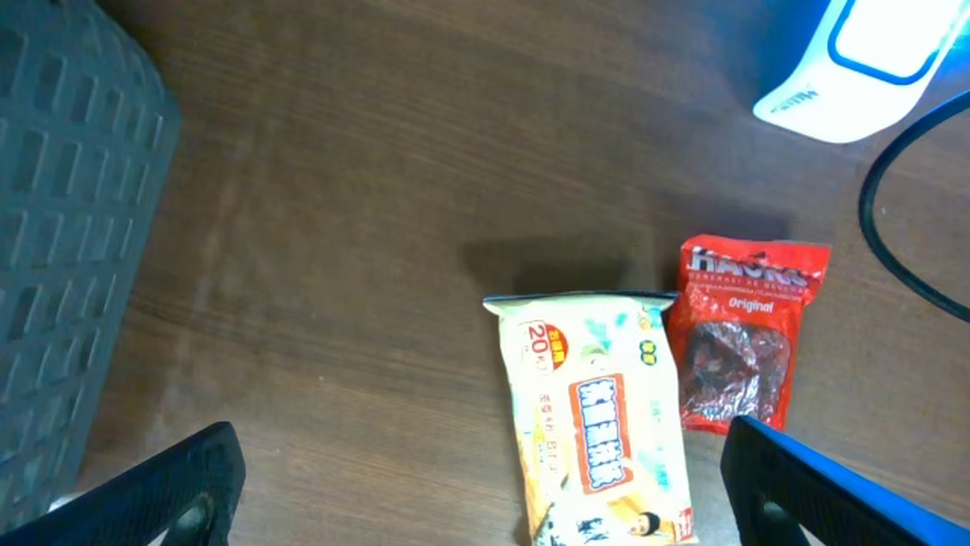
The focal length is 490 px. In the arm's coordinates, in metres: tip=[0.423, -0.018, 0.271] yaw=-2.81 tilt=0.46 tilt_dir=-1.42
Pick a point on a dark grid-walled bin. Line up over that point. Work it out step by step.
Dark grid-walled bin: at (88, 111)
Going straight down, the gripper lands at: (451, 315)
Error right in the image: about -0.179 m
Error up in the image: about 0.110 m
Image right, in the arm's axes = (cos(yaw), sin(yaw)) = (cos(-2.81), sin(-2.81)) = (-0.946, -0.326)
Image up, in the arm's axes = (-sin(yaw), cos(yaw)) = (0.326, -0.946)
Move = error right * image right + error up * image up = -0.179 * (-0.946, -0.326) + 0.110 * (0.326, -0.946) = (0.205, -0.046) m
New position = tip + move = (0.423, -0.018) + (0.205, -0.046) = (0.628, -0.064) m
Length of the move = sqrt(0.205^2 + (-0.046)^2) = 0.210 m
Lined up before moving (within 0.02 m)? 0.210 >= 0.02, so no
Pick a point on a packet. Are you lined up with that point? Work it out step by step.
Packet: at (587, 358)
Going straight down, the gripper lands at: (451, 315)
Error right in the image: about 0.092 m
Error up in the image: about -0.027 m
Image right, in the arm's axes = (cos(yaw), sin(yaw)) = (cos(-2.81), sin(-2.81)) = (-0.946, -0.326)
Image up, in the arm's axes = (-sin(yaw), cos(yaw)) = (0.326, -0.946)
Move = error right * image right + error up * image up = 0.092 * (-0.946, -0.326) + (-0.027) * (0.326, -0.946) = (-0.096, -0.004) m
New position = tip + move = (0.423, -0.018) + (-0.096, -0.004) = (0.327, -0.022) m
Length of the move = sqrt((-0.096)^2 + (-0.004)^2) = 0.096 m
Lined up (within 0.02 m)? 0.096 >= 0.02, so no
